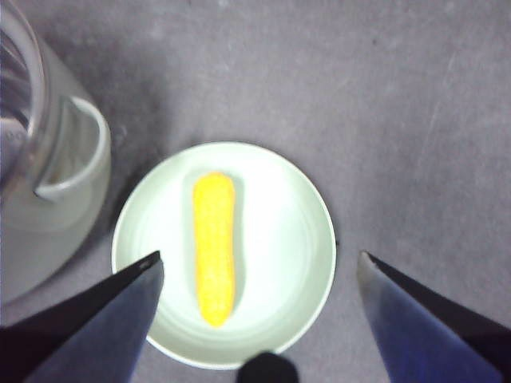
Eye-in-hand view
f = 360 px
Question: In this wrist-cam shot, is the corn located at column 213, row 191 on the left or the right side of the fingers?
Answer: left

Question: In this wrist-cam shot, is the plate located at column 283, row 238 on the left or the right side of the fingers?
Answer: right

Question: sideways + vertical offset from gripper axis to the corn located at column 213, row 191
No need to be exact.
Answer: left 4 cm; down 5 cm

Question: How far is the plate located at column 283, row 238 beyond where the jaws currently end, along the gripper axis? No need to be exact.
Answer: 19 cm

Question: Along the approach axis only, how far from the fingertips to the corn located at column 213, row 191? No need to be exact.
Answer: 19 cm

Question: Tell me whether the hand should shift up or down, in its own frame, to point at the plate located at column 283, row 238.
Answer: down

